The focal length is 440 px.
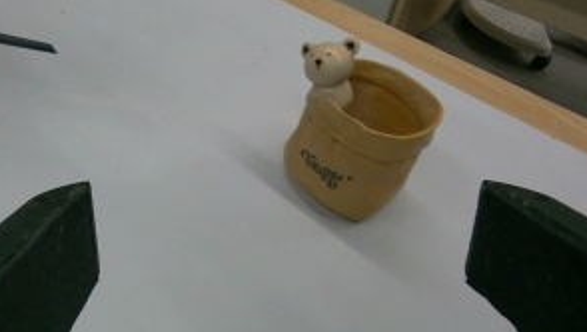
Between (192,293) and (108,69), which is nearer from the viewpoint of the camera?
(192,293)

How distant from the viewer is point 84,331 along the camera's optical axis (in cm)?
20.8

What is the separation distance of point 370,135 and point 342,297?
93 mm

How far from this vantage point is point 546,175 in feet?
1.198

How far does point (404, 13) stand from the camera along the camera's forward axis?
5.135 ft

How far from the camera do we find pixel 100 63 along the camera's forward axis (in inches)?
14.47

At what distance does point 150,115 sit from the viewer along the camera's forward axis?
0.332 meters

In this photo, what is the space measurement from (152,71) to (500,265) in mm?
341

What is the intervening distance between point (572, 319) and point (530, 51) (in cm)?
194.0

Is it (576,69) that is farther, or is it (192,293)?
(576,69)

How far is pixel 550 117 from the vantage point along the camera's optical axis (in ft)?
1.508

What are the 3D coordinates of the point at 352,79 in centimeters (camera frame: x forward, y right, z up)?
(29.5, 3.8, 5.7)

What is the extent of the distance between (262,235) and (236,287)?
0.132 ft

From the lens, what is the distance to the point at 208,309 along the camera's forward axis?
231mm

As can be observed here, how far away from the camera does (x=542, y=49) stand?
1.740 meters

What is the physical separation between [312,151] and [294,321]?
10.2 centimetres

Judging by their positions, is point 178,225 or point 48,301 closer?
point 48,301

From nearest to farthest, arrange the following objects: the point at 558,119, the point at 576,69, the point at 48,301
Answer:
the point at 48,301, the point at 558,119, the point at 576,69

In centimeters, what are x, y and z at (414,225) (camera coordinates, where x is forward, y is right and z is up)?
(30.1, 8.0, -4.0)

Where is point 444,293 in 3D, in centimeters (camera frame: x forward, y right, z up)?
(26.8, 8.8, -7.5)

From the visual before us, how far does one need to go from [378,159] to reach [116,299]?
0.540 ft

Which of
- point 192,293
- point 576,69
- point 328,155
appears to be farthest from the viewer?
point 576,69

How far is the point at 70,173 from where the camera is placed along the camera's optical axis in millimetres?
278
